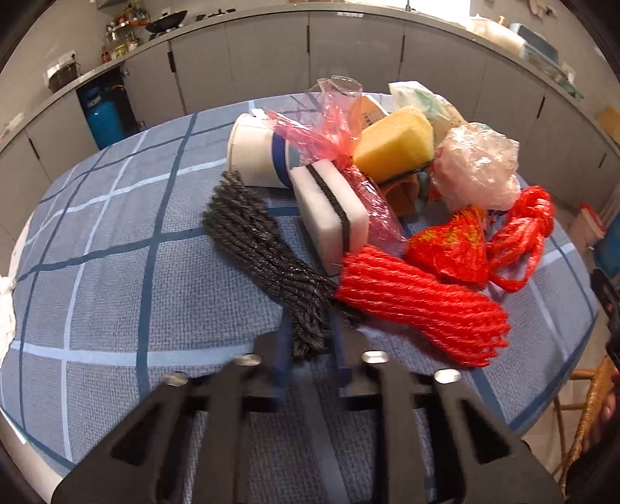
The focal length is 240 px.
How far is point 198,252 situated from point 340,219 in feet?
0.38

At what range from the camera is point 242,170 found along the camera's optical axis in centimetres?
16.9

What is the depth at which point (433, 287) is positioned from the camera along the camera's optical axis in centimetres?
10.9

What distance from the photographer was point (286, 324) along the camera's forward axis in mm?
102

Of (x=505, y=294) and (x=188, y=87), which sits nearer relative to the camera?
(x=505, y=294)

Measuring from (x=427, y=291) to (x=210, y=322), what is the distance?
5.01 inches

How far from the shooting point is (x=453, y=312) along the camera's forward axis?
4.09 inches

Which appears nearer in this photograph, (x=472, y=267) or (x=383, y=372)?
(x=383, y=372)

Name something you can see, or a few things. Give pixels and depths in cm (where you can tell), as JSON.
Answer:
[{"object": "paper cup", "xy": [255, 155], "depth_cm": 16.4}, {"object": "white sponge block", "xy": [329, 209], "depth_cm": 12.1}, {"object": "crumpled clear bag", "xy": [476, 166]}, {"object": "yellow sponge", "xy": [395, 144], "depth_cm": 13.2}, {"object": "blue checked table", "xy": [116, 271], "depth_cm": 16.2}, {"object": "red foam net", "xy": [422, 302]}]

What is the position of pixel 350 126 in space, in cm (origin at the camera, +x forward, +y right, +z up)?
(15.1, 3.0, 9.0)

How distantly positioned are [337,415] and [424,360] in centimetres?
5.9

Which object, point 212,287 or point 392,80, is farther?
point 392,80

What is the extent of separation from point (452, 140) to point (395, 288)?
11.7cm

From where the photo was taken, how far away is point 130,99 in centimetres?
107.1

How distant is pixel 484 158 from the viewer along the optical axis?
0.393 feet

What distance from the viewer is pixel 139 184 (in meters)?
0.23

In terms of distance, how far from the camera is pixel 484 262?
13.0cm

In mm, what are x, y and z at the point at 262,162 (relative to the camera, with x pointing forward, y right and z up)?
(167, -33, 68)
